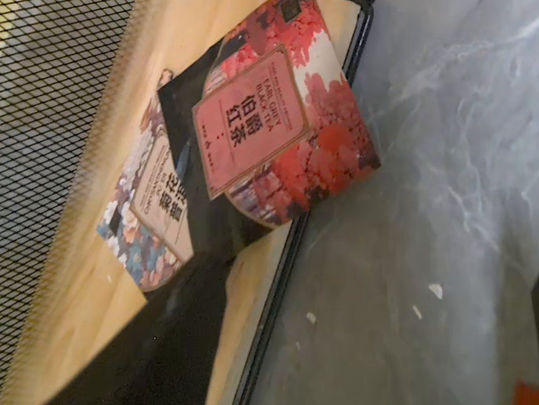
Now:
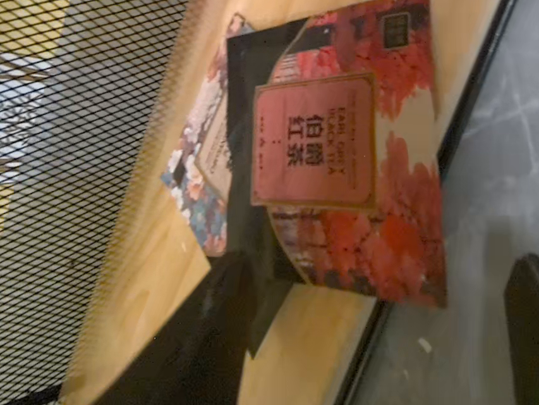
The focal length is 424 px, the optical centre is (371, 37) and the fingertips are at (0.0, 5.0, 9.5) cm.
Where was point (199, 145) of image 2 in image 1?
[133, 191]
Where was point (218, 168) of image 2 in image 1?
[152, 207]
